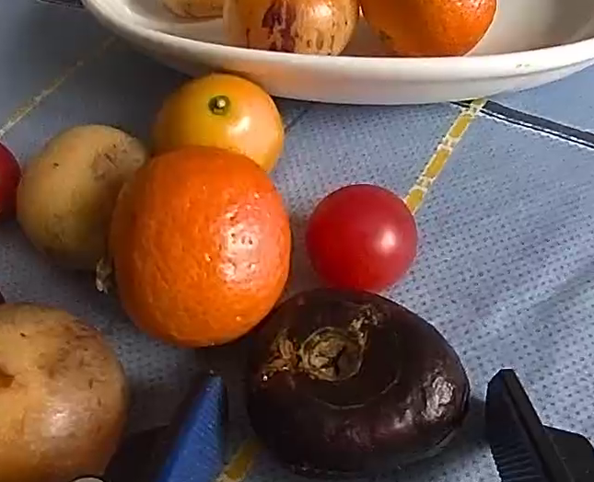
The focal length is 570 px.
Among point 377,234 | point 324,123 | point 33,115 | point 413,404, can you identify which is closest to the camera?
point 413,404

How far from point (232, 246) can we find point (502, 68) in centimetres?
8.9

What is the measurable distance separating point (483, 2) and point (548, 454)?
5.43 inches

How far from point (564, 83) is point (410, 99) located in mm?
77

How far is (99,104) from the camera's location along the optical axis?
207 mm

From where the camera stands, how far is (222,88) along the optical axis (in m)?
0.145

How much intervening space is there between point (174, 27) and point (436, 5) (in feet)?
0.360

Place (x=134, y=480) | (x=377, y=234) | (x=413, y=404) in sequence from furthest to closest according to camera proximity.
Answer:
(x=377, y=234)
(x=413, y=404)
(x=134, y=480)

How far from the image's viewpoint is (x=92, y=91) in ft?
0.703

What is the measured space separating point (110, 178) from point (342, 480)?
93 mm

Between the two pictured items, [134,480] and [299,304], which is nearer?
[134,480]

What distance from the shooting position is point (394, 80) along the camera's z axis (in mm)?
146

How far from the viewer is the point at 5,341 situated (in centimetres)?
10.4

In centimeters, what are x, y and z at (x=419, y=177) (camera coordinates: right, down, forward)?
(3.7, -1.9, 17.0)

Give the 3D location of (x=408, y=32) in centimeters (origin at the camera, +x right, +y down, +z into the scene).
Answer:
(3.4, -6.7, 17.0)

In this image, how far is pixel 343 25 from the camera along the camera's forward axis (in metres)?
0.168

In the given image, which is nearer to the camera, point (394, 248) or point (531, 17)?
point (394, 248)

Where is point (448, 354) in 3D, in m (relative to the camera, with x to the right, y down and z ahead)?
(0.031, 0.024, 0.114)

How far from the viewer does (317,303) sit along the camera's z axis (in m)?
0.122

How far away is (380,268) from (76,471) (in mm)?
82

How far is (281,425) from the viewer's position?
11.0 centimetres

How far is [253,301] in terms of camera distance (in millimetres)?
117

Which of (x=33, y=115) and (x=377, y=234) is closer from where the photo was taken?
(x=377, y=234)
